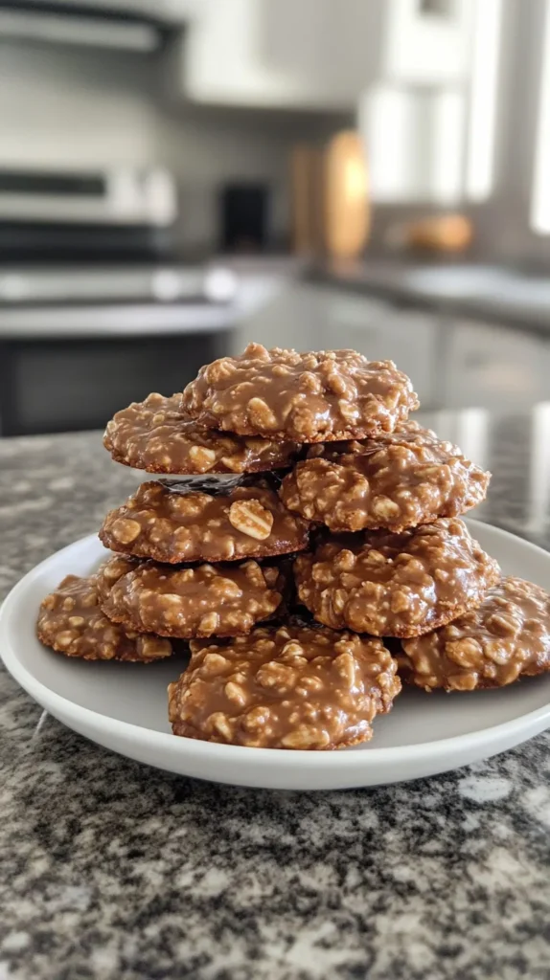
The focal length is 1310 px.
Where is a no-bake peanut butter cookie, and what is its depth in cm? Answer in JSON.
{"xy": [300, 395], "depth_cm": 41.0}
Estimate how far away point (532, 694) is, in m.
0.41
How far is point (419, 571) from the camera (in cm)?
41.2
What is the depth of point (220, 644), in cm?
41.1
